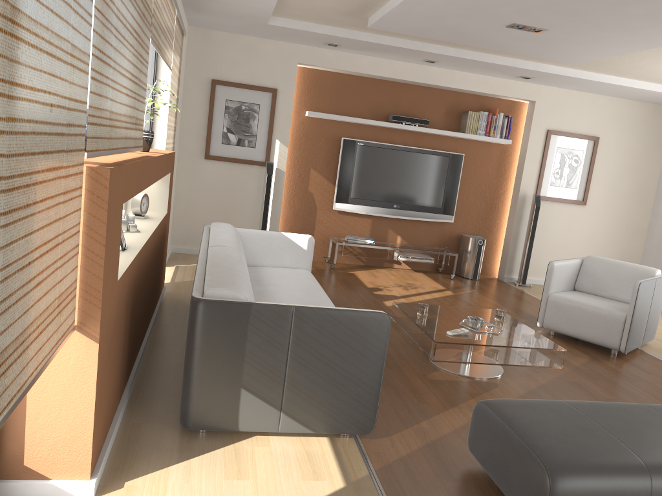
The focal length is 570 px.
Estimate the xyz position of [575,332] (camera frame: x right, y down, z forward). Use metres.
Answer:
(2.08, 0.72, 4.90)

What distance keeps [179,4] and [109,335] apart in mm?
3680

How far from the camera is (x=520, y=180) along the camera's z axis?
24.0 feet

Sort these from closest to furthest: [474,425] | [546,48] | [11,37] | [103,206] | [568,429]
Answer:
[11,37] → [103,206] → [568,429] → [474,425] → [546,48]

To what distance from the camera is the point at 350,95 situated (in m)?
6.93

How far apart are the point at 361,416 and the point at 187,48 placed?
494cm

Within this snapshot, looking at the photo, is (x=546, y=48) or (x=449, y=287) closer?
(x=546, y=48)

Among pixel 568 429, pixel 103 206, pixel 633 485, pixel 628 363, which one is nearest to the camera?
pixel 103 206

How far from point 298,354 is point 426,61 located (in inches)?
192

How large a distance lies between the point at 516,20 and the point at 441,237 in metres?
3.53

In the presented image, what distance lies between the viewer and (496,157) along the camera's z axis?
7.43 m

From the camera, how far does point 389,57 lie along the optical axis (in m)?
6.58

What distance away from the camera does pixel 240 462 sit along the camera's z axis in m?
2.45

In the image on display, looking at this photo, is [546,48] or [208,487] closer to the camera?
[208,487]

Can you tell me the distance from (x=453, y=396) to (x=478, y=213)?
4450mm

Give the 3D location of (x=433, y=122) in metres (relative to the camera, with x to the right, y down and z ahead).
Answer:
(1.28, -1.58, 7.19)

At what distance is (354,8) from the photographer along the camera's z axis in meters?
4.91

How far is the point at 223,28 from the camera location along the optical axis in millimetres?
6099

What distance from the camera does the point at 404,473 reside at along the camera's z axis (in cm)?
253

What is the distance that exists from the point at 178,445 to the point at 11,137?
1.71 m

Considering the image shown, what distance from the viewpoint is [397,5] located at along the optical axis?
14.3ft

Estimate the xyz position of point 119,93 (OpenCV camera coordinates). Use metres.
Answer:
(-0.89, -0.65, 2.40)

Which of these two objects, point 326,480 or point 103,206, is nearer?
point 103,206
